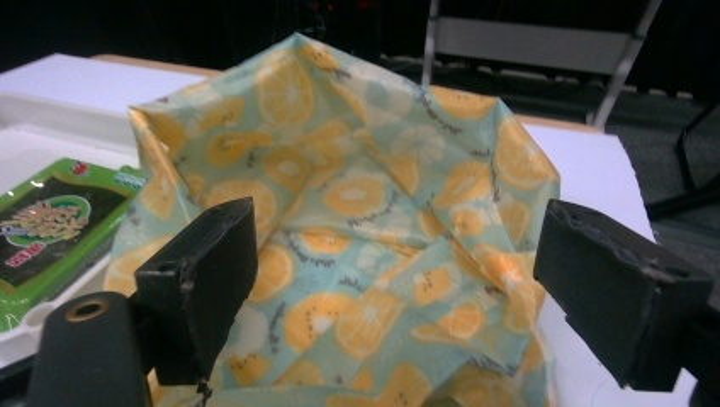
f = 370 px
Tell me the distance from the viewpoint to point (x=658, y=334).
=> 2.4 inches.
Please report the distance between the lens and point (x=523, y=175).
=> 8.5 inches.
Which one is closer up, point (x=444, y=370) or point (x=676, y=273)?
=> Point (x=676, y=273).
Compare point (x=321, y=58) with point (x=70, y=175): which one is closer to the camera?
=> Point (x=321, y=58).
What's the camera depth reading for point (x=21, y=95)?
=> 15.2 inches.
